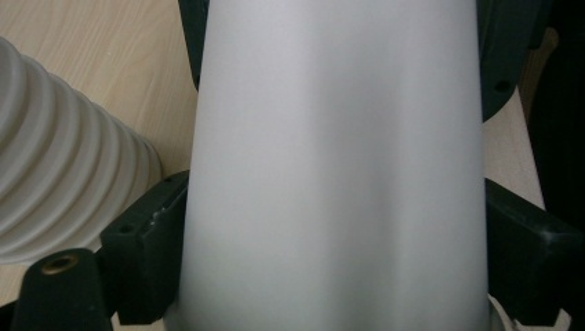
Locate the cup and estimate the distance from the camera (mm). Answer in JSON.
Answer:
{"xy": [334, 166], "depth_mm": 54}

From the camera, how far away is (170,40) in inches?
8.95

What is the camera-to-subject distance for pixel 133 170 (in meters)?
0.158

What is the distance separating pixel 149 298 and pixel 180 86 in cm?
17.2

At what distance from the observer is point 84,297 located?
5.3 cm

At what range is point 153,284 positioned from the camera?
6.5cm

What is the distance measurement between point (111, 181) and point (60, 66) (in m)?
0.169

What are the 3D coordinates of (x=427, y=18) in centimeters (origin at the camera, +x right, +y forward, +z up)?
(2.5, 5.4, 2.7)

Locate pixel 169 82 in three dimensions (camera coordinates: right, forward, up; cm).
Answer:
(-8.8, 21.1, 5.9)

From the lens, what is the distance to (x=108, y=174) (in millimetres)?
142

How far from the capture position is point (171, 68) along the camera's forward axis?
0.216 metres

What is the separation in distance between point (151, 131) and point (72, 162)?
0.075 meters

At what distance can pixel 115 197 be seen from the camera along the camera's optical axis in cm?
14.7

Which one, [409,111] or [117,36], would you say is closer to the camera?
[409,111]

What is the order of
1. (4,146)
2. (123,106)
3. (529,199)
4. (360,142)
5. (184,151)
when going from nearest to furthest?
1. (360,142)
2. (4,146)
3. (529,199)
4. (184,151)
5. (123,106)

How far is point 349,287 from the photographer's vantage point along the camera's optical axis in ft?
0.181

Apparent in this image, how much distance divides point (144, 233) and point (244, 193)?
0.026 metres

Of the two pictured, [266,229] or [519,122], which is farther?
[519,122]
